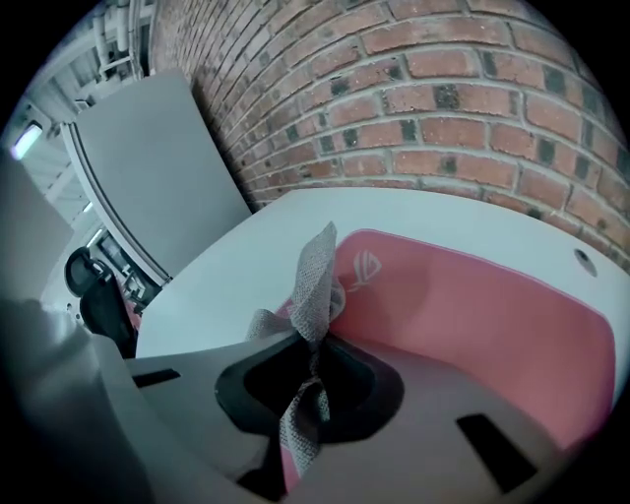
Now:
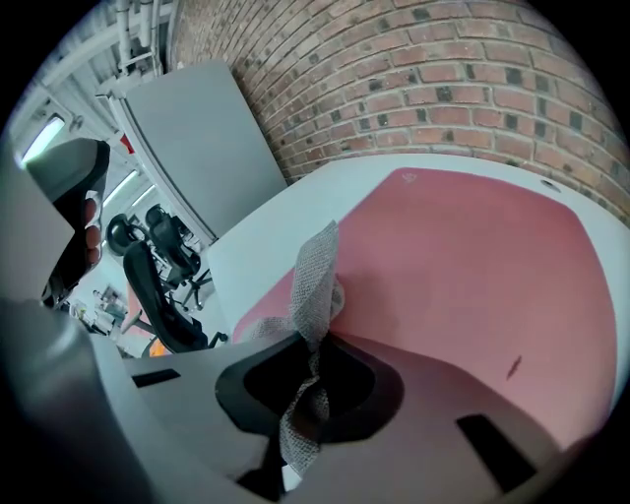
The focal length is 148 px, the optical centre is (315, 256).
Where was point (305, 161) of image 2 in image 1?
[267, 187]
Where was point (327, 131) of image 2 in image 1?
[284, 153]
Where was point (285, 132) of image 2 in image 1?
[244, 152]
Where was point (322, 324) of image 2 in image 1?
on the gripper
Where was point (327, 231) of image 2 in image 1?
moved
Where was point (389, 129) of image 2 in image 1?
[359, 151]
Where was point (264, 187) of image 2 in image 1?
[221, 217]
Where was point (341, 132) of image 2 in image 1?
[299, 154]
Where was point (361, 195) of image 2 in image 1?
[276, 299]
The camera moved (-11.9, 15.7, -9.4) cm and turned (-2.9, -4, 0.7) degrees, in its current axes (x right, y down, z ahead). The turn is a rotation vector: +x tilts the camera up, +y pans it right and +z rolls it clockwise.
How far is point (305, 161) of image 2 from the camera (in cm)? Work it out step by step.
Match in image 1: (267, 187)
Lens distortion: too large to triangulate
Estimated depth ≈ 68.0 cm
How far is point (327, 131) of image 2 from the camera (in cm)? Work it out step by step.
Match in image 1: (284, 153)
Lens distortion: too large to triangulate
Estimated depth ≈ 48.6 cm
